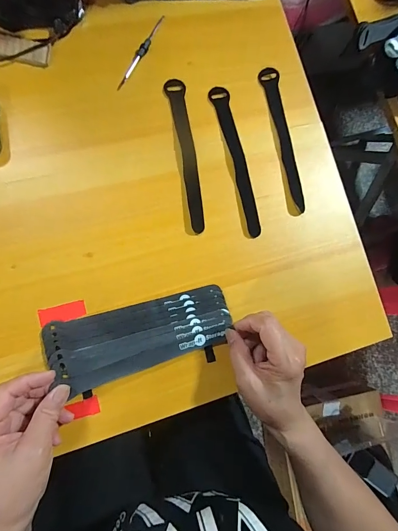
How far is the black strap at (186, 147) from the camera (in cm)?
37.2
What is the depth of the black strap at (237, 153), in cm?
38.1
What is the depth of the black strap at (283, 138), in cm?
39.3
